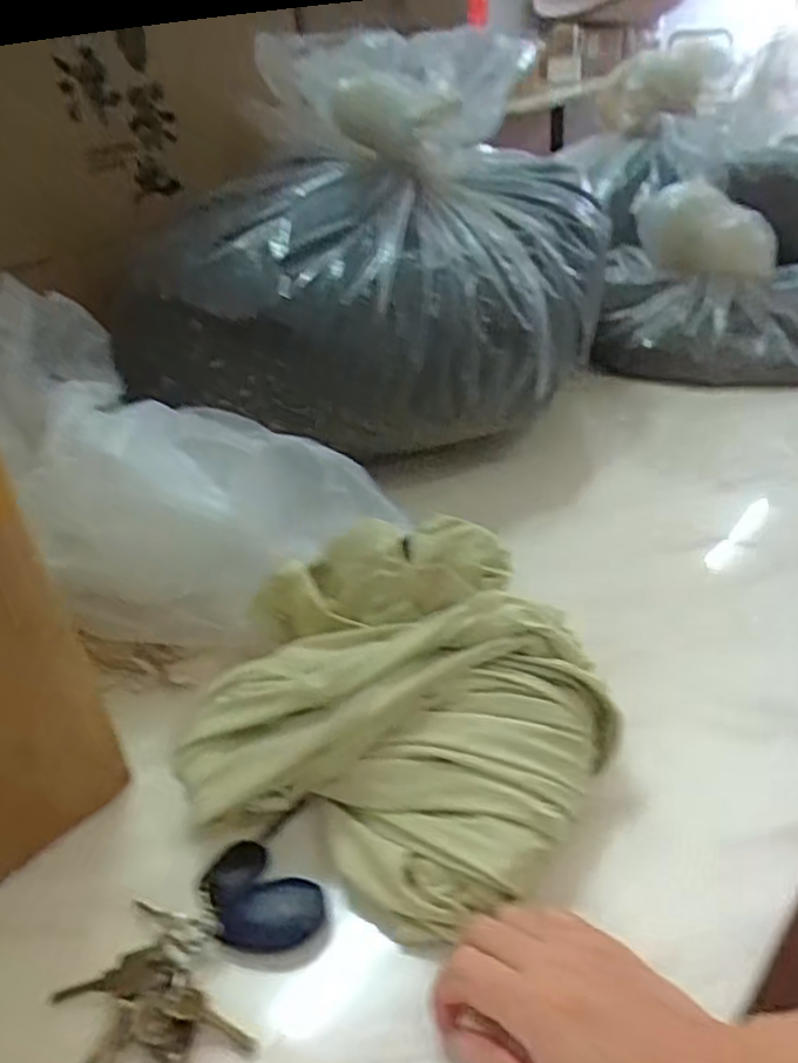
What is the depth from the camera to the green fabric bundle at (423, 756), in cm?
46.7
